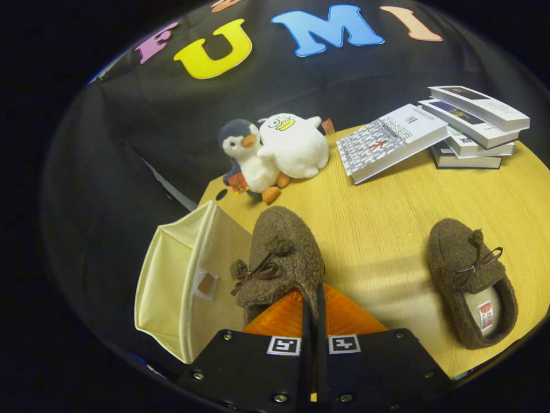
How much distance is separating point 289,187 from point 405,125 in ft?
1.061

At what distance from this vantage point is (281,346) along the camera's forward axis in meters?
0.060

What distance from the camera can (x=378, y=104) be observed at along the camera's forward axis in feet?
1.780

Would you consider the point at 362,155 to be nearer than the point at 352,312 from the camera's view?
No

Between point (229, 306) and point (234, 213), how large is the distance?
0.363 m

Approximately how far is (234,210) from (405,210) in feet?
1.468

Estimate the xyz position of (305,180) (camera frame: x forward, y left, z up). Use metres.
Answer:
(0.452, -0.072, 0.072)

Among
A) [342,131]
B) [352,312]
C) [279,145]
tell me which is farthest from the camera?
[342,131]

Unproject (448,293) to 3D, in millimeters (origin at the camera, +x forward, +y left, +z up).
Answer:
(115, -181, -110)

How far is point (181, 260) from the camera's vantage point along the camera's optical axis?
0.362m

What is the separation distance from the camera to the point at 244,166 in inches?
17.31

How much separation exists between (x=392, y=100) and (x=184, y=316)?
88.2 cm

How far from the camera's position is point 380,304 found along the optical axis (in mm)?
199

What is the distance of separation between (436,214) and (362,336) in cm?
28.4

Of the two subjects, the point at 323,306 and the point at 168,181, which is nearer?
the point at 323,306

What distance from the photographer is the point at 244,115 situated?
0.669 meters

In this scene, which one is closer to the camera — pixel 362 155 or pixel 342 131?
pixel 362 155

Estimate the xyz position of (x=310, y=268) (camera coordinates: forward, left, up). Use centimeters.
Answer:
(13.6, -2.6, -5.5)

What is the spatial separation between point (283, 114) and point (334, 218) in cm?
32.8

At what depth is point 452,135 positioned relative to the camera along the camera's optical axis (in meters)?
0.213

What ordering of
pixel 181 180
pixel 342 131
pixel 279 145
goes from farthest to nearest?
pixel 181 180 > pixel 342 131 > pixel 279 145

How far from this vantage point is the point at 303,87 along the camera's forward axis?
0.559 metres

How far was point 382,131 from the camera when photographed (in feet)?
1.117
